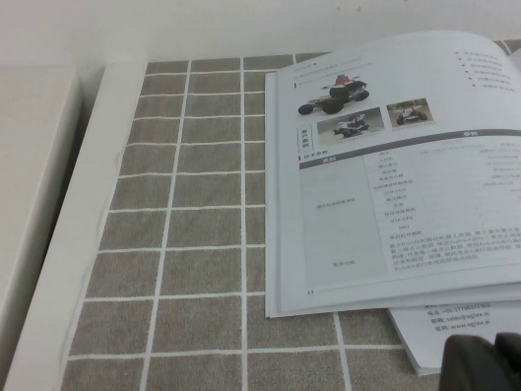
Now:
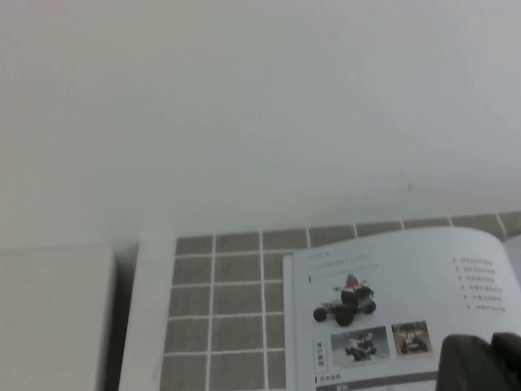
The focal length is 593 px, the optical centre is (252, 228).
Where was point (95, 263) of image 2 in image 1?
[55, 84]
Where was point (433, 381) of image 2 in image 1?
[435, 142]
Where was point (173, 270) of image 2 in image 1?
[143, 84]
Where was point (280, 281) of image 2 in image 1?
[261, 91]
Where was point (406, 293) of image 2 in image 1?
[403, 83]
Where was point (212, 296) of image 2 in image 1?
[185, 103]
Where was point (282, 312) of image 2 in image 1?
[263, 114]
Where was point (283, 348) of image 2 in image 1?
[263, 140]
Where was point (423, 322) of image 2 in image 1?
[423, 99]
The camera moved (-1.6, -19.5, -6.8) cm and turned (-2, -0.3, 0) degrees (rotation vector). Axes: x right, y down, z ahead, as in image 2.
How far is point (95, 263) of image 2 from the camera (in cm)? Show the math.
Same point in image 1: (55, 84)
Lens distortion: small
With the camera's turn undone = (55, 84) rotated by (2, 0.3, 0) degrees = (57, 62)
Disparity in y = 62 - 263 = -201 px
Pixels from centre = 62 - 228 = -166 px
Depth = (focal length × move down - pixels from centre × move ahead) / disparity = (593 × (-19.5) - (-166) × (-6.8)) / (-201) = (-11563.5 - 1128.8) / (-201) = -12692.3 / (-201) = 63.1 cm
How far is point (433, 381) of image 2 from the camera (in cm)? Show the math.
Same point in image 1: (435, 142)
Lens distortion: small
With the camera's turn undone = (435, 142) rotated by (2, 0.3, 0) degrees = (439, 121)
Disparity in y = 121 - 381 = -260 px
Pixels from centre = 121 - 228 = -107 px
Depth = (focal length × move down - pixels from centre × move ahead) / disparity = (593 × (-19.5) - (-107) × (-6.8)) / (-260) = (-11563.5 - 727.6) / (-260) = -12291.1 / (-260) = 47.3 cm
